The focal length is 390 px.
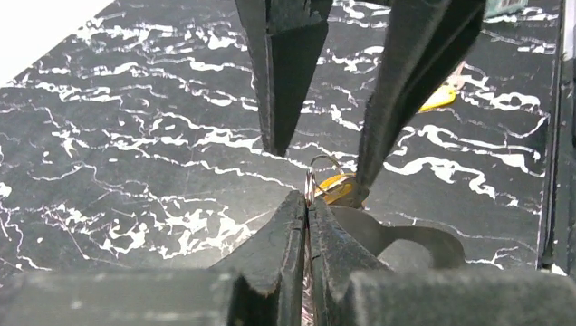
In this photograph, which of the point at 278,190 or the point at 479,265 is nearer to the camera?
the point at 479,265

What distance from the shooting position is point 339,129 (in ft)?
1.30

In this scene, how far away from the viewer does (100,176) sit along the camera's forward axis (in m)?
0.42

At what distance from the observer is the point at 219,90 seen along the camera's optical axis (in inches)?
18.84

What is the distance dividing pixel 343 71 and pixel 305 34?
0.31m

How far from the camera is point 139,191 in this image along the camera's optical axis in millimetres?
399

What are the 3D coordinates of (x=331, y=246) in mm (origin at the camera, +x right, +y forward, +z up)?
(10, 93, -20)

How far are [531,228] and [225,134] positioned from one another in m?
0.30

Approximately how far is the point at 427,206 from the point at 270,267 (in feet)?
0.88

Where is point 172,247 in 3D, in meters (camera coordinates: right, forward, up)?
(-0.099, 0.347, -0.073)

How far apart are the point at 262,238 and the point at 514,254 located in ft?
0.84

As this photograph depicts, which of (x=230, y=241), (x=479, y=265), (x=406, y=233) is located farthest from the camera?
(x=230, y=241)

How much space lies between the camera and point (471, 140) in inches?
13.91

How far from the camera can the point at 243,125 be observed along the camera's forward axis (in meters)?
0.43

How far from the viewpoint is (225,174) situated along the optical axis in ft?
1.28

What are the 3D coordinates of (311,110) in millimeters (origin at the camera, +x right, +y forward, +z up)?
(26, 423, 58)

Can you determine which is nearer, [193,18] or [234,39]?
[234,39]

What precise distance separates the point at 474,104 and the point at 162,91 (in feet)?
1.20

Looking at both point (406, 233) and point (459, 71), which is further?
point (459, 71)

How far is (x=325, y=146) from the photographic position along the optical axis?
386 mm

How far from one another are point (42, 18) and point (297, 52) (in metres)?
0.65

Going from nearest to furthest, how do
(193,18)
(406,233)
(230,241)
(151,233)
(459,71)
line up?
(406,233)
(230,241)
(151,233)
(459,71)
(193,18)

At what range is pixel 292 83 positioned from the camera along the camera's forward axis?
16.1cm
